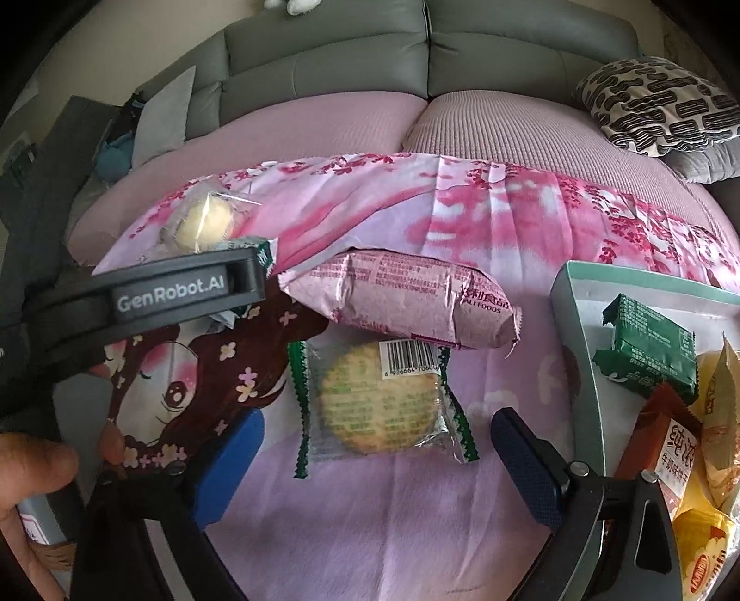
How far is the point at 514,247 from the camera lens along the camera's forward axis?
172 mm

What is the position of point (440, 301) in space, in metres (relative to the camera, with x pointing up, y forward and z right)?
(0.010, 0.108, 0.025)

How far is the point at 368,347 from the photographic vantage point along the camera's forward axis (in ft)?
0.41

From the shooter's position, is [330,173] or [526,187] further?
[330,173]

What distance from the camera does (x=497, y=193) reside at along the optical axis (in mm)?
212

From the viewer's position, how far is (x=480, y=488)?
10.0 centimetres

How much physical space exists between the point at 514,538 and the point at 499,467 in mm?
35

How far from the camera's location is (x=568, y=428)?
0.350ft

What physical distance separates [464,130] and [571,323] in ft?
1.17

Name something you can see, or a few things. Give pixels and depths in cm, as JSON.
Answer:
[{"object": "cloth", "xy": [370, 532], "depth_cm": 9.7}]

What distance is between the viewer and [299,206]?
0.23 m

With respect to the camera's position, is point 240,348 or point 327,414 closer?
point 327,414

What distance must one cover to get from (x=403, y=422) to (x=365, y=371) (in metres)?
0.03

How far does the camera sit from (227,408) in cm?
13.7

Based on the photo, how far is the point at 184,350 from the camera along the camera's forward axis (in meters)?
0.16

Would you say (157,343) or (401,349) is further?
(157,343)

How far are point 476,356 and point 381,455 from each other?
6.6 centimetres

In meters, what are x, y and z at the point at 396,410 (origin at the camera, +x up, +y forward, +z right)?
(-0.033, 0.109, 0.008)
